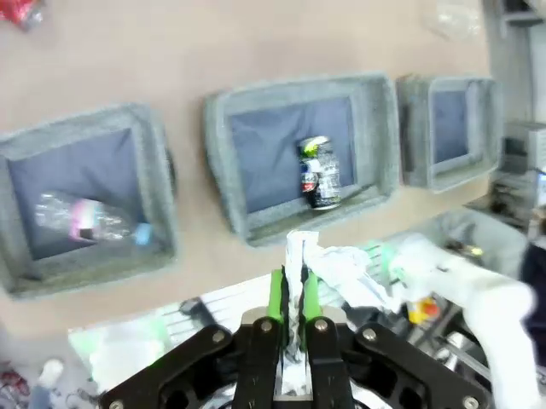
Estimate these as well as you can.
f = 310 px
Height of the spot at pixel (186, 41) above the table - 0.0 centimeters
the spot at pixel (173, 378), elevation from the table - 38.4 centimeters
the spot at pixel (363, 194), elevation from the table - 3.8 centimeters
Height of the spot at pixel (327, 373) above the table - 40.1 centimeters
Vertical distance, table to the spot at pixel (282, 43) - 0.0 centimeters
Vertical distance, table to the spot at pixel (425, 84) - 7.9 centimeters
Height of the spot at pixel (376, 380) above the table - 40.3 centimeters
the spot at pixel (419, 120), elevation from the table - 5.9 centimeters
